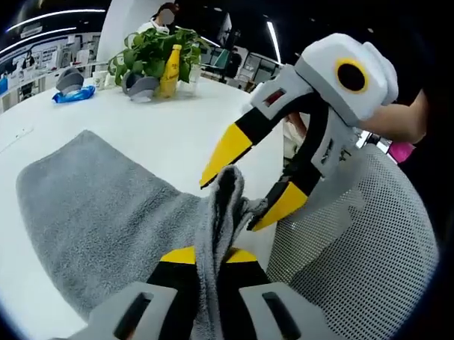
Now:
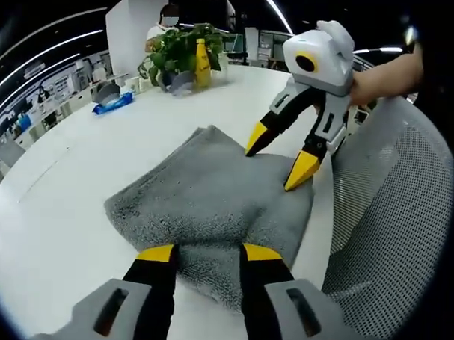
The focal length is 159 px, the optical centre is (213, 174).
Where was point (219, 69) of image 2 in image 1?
[187, 81]
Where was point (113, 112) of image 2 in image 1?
[70, 104]
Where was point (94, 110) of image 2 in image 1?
[54, 98]
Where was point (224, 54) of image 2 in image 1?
[199, 67]
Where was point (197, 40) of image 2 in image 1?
[174, 46]
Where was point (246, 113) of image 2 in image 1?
[195, 138]
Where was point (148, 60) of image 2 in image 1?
[121, 55]
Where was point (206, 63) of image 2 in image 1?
[174, 72]
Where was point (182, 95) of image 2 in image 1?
[140, 101]
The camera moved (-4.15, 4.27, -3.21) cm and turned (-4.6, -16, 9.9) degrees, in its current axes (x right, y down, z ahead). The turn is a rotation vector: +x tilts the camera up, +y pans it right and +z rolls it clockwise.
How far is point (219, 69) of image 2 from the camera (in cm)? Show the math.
In image 1: (187, 81)
Lens distortion: too large to triangulate
Estimated depth ≈ 55.4 cm
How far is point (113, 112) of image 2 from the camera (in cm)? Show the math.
In image 1: (70, 104)
Lens distortion: too large to triangulate
Estimated depth ≈ 44.7 cm
